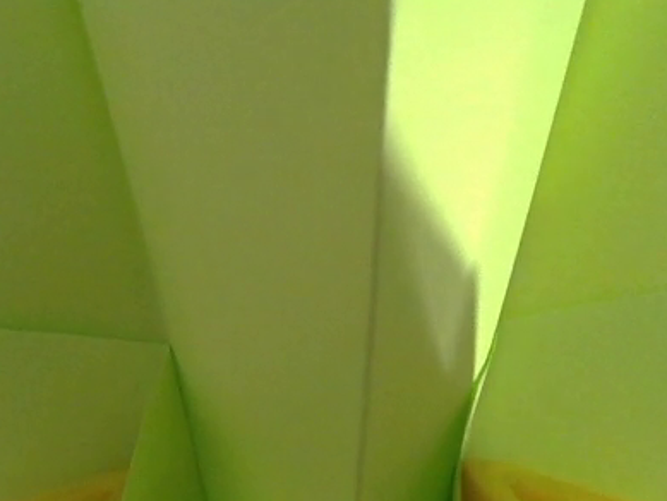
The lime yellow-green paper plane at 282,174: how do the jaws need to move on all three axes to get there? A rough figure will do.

0 cm to the left, 5 cm up, 0 cm back

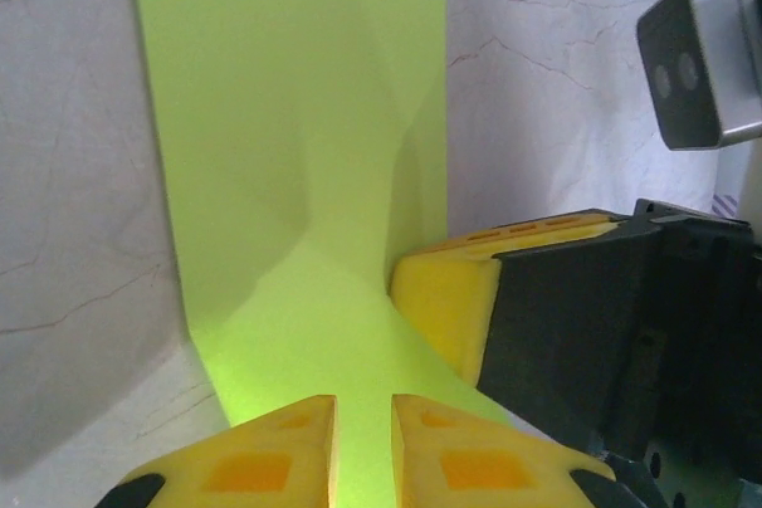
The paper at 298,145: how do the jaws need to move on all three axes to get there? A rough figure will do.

2 cm to the left, 4 cm up, 5 cm forward

